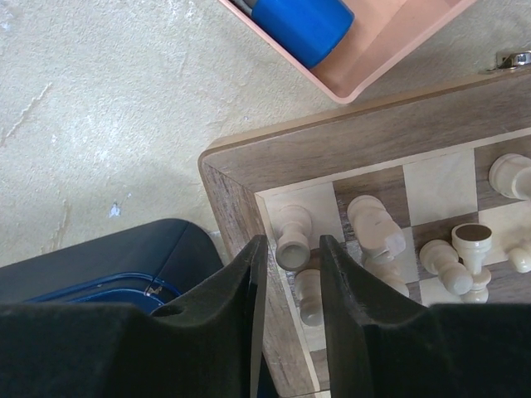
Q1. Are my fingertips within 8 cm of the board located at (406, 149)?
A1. Yes

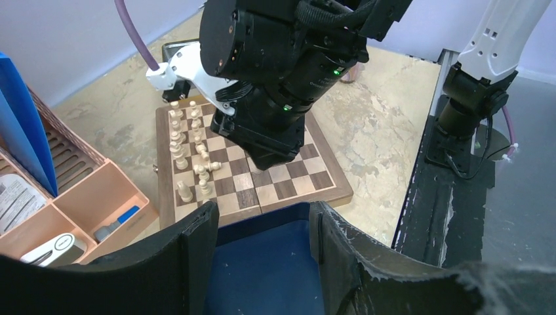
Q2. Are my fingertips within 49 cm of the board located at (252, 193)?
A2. Yes

